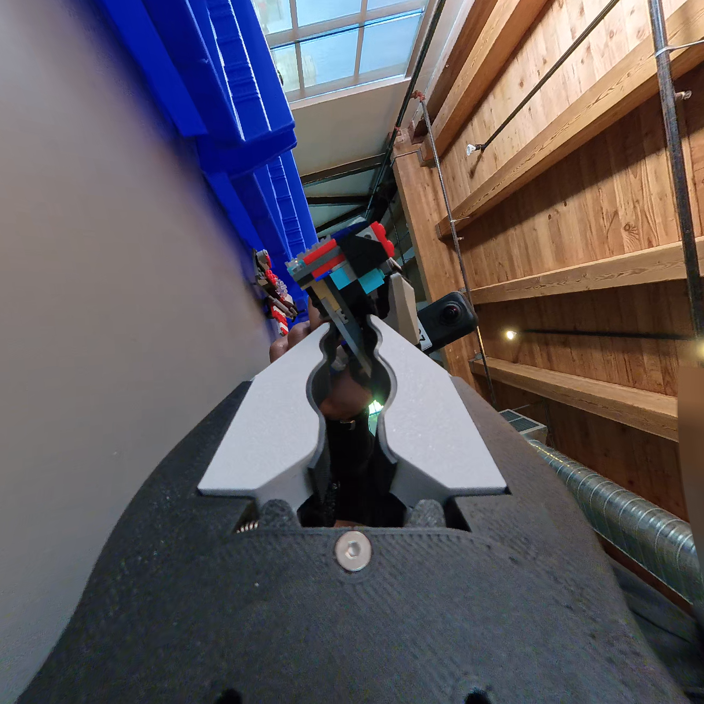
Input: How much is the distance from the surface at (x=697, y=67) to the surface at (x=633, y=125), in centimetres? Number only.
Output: 39.8
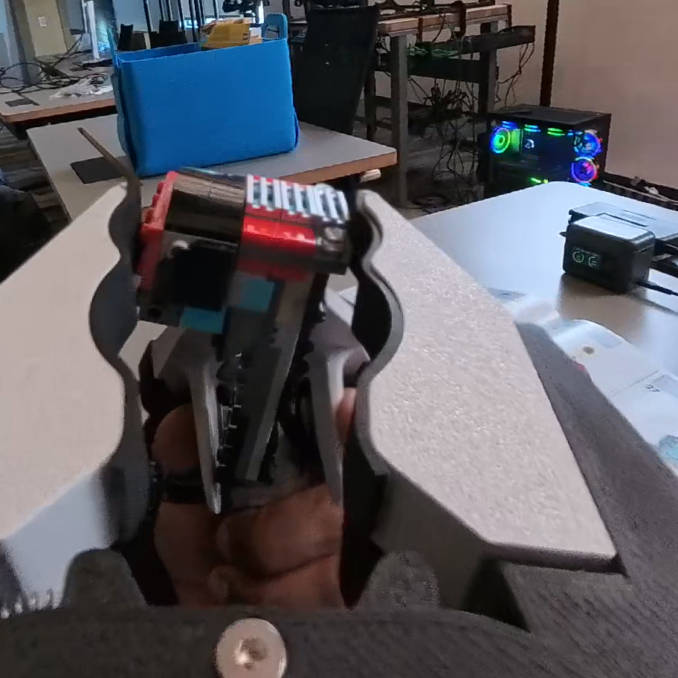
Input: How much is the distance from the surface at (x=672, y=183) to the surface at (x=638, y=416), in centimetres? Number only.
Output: 301.7
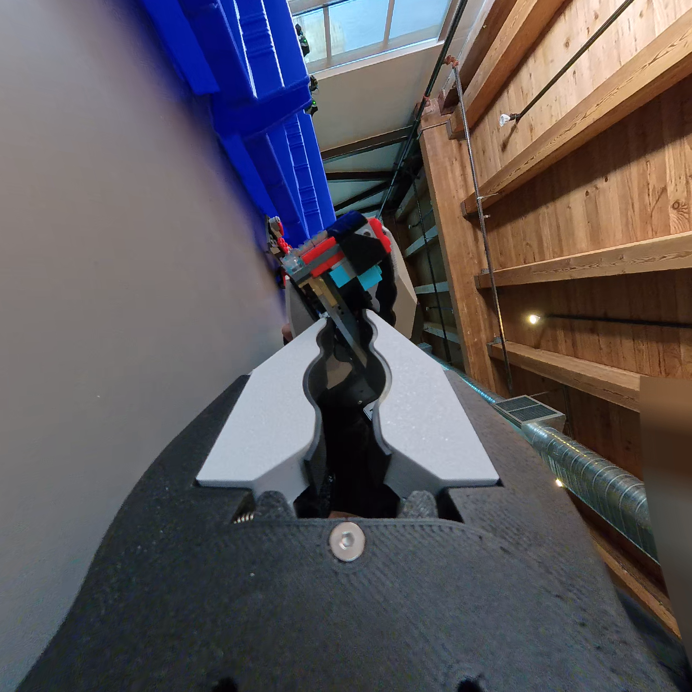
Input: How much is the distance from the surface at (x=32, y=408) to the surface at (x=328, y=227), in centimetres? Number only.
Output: 11.5
